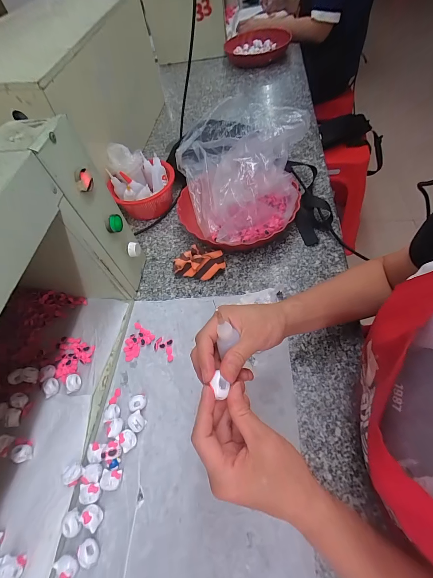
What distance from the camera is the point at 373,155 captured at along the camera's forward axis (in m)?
1.14

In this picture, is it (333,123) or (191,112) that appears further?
(333,123)

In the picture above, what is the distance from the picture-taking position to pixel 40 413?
40.5 centimetres

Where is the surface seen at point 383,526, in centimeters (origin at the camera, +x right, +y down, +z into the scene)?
(18.6, 26.5, 30.4)

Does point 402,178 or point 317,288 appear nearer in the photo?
point 317,288

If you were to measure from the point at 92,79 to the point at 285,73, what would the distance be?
641 millimetres

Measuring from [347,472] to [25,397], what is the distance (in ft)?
1.51

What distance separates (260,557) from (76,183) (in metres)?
0.49

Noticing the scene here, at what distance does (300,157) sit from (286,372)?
539 millimetres

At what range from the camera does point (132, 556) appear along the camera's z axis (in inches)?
12.60

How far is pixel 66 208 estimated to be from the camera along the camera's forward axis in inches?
13.36

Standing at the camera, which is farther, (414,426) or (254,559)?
(254,559)

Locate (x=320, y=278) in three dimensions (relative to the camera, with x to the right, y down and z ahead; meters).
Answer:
(0.188, -0.019, 0.490)

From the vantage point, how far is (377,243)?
5.239 feet

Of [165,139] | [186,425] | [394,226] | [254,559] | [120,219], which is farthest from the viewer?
[394,226]

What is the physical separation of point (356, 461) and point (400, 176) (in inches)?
71.70

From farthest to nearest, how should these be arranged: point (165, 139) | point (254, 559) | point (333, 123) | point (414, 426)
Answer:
point (333, 123)
point (165, 139)
point (254, 559)
point (414, 426)

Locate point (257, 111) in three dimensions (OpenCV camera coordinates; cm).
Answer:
(9.7, -41.7, 64.2)

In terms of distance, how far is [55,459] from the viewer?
0.37 metres

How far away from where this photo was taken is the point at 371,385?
0.886ft

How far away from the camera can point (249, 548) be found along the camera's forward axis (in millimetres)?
312

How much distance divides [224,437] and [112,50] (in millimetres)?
906

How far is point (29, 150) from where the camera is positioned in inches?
11.23
